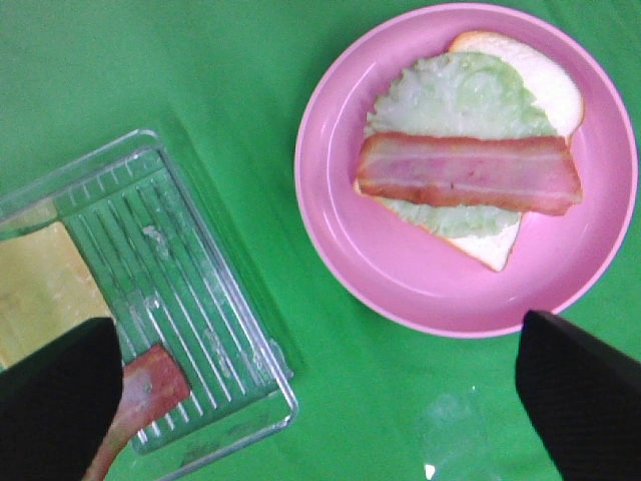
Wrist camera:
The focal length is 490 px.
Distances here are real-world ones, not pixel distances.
* **point (242, 365) to point (22, 304) dist:** 14.2 centimetres
* **point (465, 305) z distance from camera:** 32.4 centimetres
* **viewer distance to point (125, 266):** 33.9 centimetres
* **point (144, 447) distance from viewpoint:** 34.2 centimetres
* **point (242, 365) camera depth:** 33.9 centimetres
